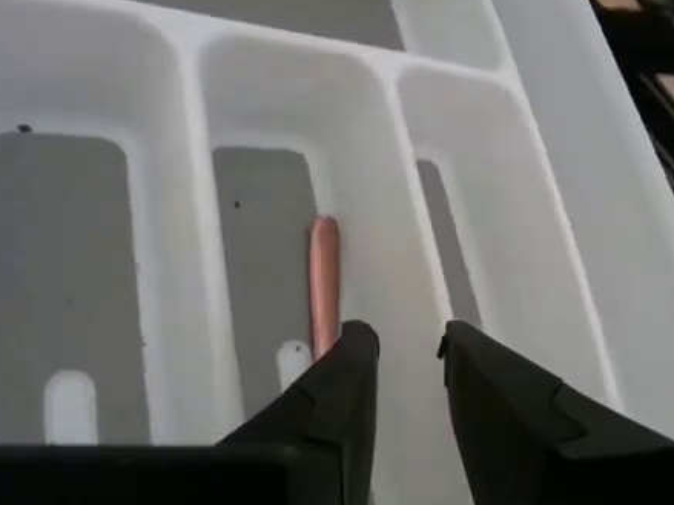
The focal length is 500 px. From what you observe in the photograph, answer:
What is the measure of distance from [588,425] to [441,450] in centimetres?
8.1

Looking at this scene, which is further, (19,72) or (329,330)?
(329,330)

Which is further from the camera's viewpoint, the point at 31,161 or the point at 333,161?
the point at 333,161

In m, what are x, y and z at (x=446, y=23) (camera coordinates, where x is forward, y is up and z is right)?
(0.214, 0.099, 0.047)

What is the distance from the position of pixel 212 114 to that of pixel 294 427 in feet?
0.378

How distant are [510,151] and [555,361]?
0.260ft

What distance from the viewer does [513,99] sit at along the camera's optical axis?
0.595ft

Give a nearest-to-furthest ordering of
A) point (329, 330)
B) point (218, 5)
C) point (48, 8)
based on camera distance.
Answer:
point (48, 8), point (329, 330), point (218, 5)

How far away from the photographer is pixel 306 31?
0.204 metres

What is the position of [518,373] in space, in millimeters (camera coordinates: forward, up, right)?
(76, -19, 29)

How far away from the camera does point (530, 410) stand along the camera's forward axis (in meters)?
0.065

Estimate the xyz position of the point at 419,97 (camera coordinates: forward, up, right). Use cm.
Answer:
(17.5, 5.5, 3.0)

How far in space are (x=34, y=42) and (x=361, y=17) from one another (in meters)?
0.141

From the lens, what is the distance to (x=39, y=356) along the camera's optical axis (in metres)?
0.123

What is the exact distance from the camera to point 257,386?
14.2cm

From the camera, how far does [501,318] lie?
188 millimetres

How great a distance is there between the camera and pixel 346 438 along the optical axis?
61mm

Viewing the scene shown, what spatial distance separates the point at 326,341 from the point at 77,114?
9.5cm

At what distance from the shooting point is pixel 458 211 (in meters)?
0.202

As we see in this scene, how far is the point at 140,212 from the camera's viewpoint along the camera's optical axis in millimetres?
144

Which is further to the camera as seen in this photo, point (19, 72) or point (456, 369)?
point (19, 72)

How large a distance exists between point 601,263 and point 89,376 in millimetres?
184

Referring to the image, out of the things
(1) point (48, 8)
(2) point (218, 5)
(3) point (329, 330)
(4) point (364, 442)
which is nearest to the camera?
(4) point (364, 442)
